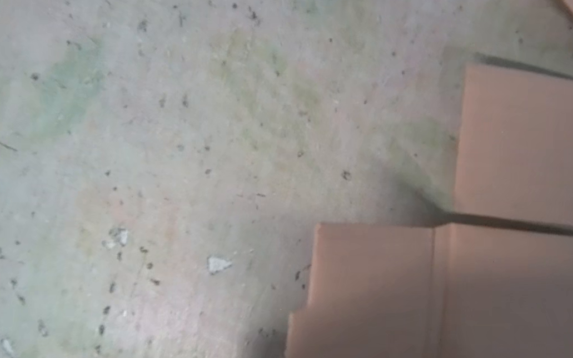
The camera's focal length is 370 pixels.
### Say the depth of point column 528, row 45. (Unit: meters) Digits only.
0.097

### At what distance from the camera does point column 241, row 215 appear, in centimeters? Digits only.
11.3

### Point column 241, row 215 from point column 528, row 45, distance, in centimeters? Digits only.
9.3

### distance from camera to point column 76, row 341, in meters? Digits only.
0.123

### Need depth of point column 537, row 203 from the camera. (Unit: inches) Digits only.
3.7

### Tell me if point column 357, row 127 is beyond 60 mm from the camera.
Yes

